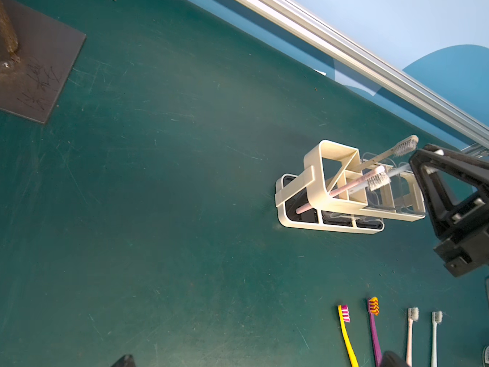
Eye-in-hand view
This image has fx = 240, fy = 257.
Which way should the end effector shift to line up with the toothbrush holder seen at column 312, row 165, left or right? Right.
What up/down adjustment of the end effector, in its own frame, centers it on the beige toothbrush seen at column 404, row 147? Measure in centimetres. Up: 3.5 centimetres.
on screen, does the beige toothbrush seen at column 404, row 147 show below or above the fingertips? Above.
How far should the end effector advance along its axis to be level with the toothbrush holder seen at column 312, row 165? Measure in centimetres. 24.7 centimetres.
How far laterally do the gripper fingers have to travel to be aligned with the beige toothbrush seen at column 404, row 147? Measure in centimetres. Right: 16.1 centimetres.
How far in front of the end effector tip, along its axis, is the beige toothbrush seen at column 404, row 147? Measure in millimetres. 207 millimetres.
